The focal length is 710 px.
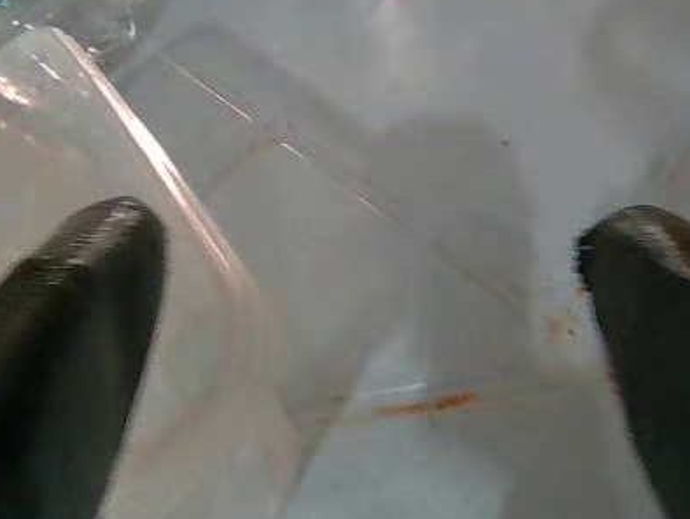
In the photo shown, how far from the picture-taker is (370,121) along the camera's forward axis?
0.186 metres

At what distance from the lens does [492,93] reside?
6.78 inches

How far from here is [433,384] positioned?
5.30 inches

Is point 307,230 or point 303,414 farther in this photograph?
point 307,230

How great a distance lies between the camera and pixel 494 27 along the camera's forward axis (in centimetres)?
18.7

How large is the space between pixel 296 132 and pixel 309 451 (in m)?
0.094

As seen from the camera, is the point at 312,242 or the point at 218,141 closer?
the point at 312,242

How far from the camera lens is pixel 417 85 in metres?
0.187

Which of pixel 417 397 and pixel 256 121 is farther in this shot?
pixel 256 121

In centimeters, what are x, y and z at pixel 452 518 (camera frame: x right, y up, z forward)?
(1.7, -4.2, 12.0)

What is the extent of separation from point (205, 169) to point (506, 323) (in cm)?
10.7

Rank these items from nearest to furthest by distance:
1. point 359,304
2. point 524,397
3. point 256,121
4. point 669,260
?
point 669,260 → point 524,397 → point 359,304 → point 256,121

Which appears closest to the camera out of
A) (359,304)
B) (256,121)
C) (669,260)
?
(669,260)

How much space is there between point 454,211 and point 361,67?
6.8 centimetres

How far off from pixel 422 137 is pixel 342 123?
27 millimetres

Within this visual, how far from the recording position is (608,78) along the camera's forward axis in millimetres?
159

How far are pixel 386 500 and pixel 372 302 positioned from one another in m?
0.041

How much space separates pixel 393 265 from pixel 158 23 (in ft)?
0.606

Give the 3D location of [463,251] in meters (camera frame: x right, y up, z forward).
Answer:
(0.024, 0.002, 0.149)

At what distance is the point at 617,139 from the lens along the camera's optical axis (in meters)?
0.148

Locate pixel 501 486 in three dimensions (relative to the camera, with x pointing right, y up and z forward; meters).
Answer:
(0.025, -0.036, 0.119)

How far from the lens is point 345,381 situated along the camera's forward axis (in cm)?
14.3

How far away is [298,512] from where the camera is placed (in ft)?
0.431
